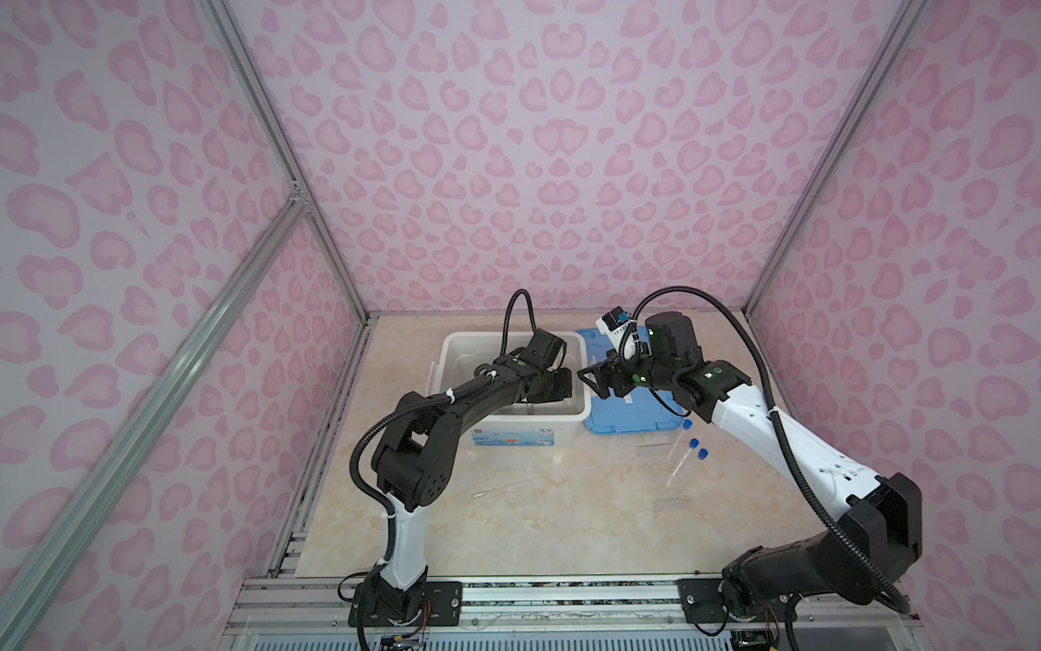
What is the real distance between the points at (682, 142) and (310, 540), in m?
1.159
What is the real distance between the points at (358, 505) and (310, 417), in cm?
28.4
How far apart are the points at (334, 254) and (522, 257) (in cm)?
49.9
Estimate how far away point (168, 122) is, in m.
0.630
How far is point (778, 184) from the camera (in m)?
0.966
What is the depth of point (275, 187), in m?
0.882
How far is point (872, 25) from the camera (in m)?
0.736
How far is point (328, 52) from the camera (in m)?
0.763
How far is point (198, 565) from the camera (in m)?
0.683
